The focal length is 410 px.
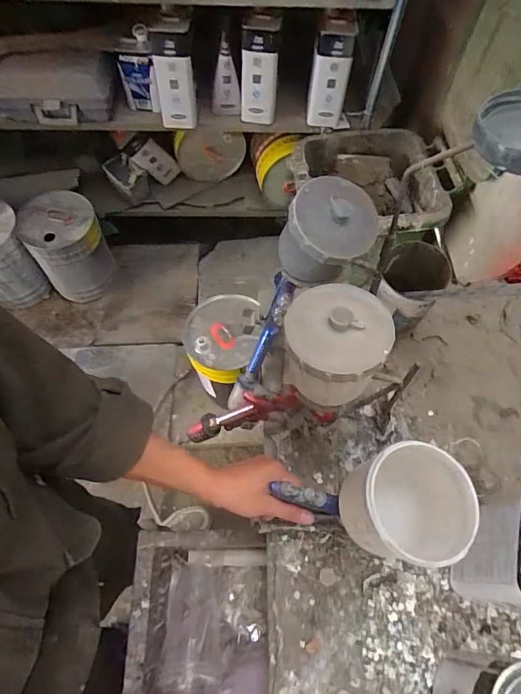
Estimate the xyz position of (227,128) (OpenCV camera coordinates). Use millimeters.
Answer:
(-113, -751, 1422)

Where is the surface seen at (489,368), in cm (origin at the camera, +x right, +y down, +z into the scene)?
(38.4, 3.7, 69.2)

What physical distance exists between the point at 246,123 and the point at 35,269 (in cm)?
91.5

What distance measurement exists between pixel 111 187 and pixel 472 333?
1.394m

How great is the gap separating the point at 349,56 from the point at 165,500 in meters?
1.455

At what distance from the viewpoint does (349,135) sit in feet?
4.352

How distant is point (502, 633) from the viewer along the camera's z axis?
0.513 meters

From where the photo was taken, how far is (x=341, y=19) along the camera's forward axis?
43.34 inches

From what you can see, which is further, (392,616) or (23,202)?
(23,202)

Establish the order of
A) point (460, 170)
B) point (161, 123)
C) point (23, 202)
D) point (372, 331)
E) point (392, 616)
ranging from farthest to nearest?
point (23, 202), point (161, 123), point (460, 170), point (392, 616), point (372, 331)

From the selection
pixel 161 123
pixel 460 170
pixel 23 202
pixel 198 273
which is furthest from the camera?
pixel 198 273

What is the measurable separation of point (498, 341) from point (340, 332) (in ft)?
1.564

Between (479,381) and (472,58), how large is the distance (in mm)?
965

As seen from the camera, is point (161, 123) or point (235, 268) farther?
point (235, 268)

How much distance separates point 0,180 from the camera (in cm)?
148.9

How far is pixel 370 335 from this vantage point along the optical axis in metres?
0.385

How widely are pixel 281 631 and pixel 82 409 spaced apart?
372mm

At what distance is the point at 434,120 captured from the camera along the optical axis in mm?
1388

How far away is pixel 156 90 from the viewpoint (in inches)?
48.81

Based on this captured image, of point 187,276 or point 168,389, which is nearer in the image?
point 168,389

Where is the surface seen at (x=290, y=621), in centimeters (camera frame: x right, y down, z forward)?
(3.8, 34.7, 52.3)

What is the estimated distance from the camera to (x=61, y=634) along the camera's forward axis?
43.3 cm

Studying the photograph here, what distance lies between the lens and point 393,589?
20.90 inches
